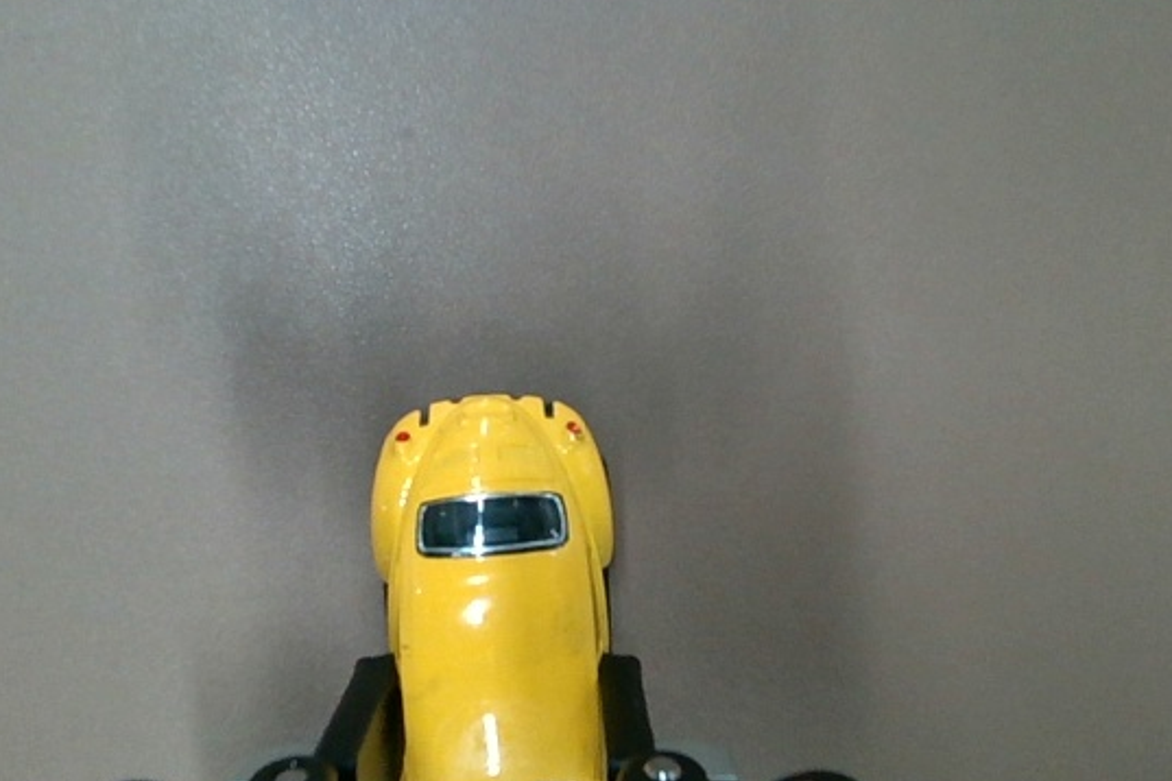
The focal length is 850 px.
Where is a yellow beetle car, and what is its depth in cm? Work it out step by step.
Pixel: (489, 500)
Edges: (393, 652), (603, 652)
Size in pixels = 603 − 393 = 210 px
Actual size ≈ 3.9 cm
Distance from the camera = focal length × actual size ÷ size in pixels = 850 × 3.9 ÷ 210 = 15.8 cm
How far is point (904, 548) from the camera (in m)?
0.193
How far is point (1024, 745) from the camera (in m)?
0.200
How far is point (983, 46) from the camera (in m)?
0.186
